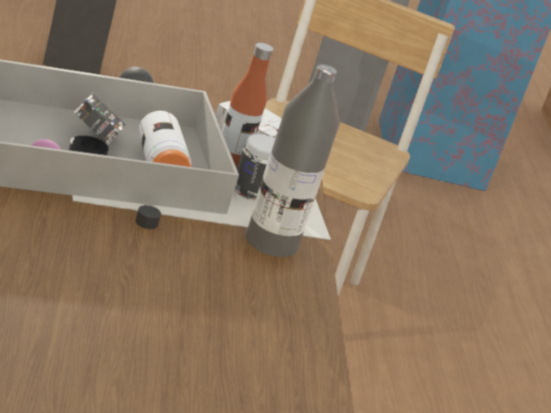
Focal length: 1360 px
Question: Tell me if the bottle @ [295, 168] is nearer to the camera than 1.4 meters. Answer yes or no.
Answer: no

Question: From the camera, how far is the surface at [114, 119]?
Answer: About 2.30 meters.

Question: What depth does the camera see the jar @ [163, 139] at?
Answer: Roughly 2.23 meters.

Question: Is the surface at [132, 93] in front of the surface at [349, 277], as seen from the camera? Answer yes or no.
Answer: yes

